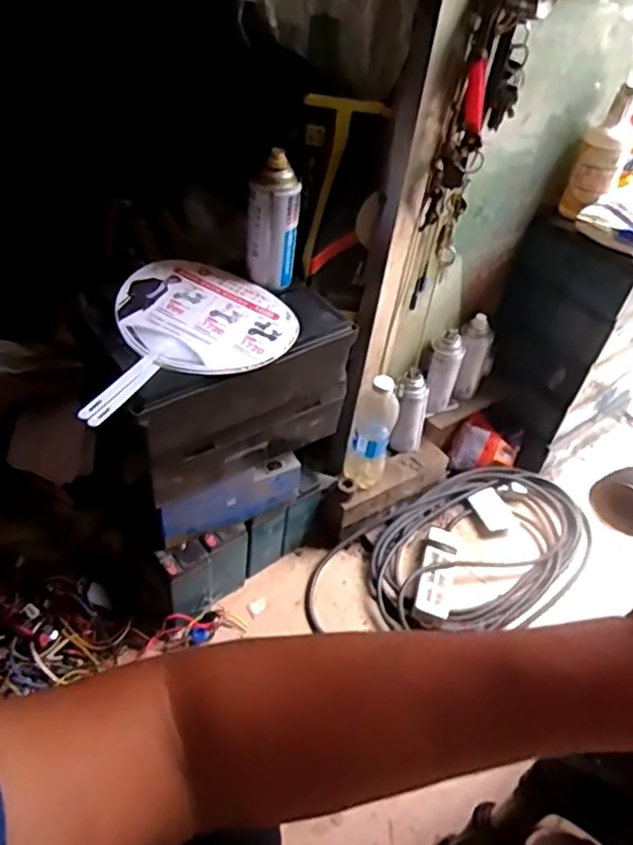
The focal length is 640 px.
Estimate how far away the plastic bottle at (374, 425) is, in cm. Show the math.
Edges: (387, 375), (356, 489)
Real size ≈ 19.6 cm
Apparent size = √((387 − 356)² + (489 − 375)²) = 118 px
Depth = focal length × real size ÷ apparent size = 640 × 19.6 ÷ 118 = 106.3 cm
